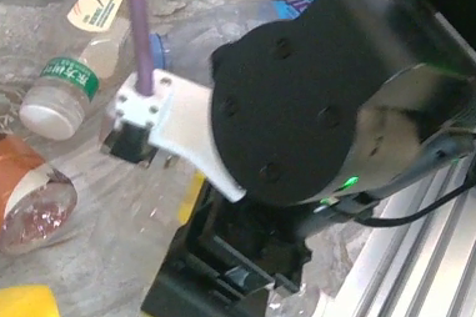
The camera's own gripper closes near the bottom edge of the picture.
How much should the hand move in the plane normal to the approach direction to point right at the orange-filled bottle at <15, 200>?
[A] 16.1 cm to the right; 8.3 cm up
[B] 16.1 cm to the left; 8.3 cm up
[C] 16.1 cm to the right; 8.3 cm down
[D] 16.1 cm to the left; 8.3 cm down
D
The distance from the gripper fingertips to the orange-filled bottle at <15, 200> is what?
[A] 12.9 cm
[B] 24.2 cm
B
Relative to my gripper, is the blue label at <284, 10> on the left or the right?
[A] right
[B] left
B
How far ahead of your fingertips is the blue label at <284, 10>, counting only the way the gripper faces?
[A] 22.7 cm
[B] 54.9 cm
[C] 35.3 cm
C
